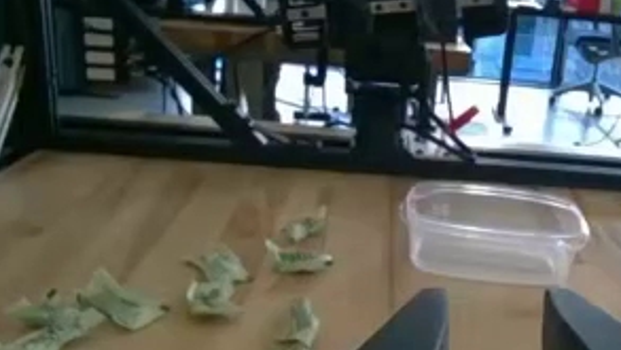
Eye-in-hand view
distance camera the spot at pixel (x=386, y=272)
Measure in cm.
52.7 centimetres or so.
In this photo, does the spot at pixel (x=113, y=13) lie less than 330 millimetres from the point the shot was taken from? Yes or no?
No.
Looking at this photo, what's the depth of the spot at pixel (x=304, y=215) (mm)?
Its depth is about 643 millimetres.
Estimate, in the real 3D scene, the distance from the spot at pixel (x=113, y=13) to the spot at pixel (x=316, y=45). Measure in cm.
Approximately 28.4 centimetres.
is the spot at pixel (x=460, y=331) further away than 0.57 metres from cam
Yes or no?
No.
